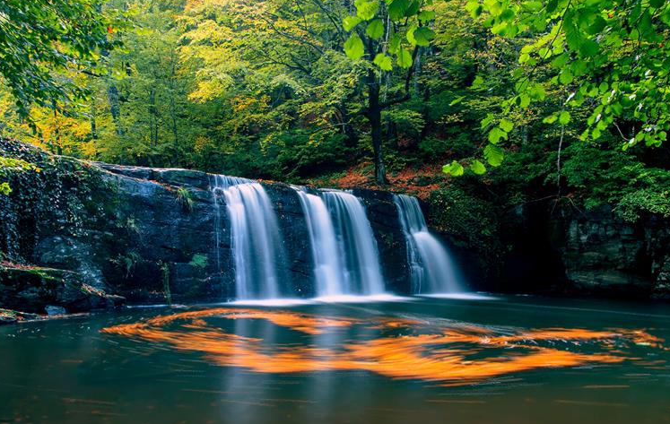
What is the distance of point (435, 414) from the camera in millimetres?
3127

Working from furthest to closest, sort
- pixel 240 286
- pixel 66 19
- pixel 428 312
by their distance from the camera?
pixel 240 286 > pixel 428 312 > pixel 66 19

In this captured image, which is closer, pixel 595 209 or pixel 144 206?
pixel 144 206

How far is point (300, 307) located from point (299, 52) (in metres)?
13.1

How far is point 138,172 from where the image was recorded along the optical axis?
11403 millimetres

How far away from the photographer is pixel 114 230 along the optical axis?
33.4 ft

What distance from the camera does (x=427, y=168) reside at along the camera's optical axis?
19.1 metres

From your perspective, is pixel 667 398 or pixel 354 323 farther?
pixel 354 323

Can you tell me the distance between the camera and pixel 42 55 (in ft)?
15.9

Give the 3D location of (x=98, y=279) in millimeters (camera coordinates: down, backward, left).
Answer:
(1534, -9644, 5390)

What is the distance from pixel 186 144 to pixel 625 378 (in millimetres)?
19144

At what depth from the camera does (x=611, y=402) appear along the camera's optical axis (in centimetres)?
351

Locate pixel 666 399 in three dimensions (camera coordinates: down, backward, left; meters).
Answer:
(1.55, -3.60, -2.73)

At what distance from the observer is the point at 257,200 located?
41.4 ft

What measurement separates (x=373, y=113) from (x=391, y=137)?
4441 mm

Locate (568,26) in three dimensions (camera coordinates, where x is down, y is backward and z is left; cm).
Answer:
(-87, -213, -109)

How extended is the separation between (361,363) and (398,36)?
398 centimetres

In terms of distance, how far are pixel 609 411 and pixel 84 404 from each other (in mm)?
4009

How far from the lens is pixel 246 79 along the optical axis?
18.3 metres

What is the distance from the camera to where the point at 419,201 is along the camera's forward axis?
50.8 feet

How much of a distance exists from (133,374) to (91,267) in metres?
6.46

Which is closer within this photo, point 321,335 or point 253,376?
point 253,376

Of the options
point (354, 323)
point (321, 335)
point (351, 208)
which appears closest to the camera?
point (321, 335)
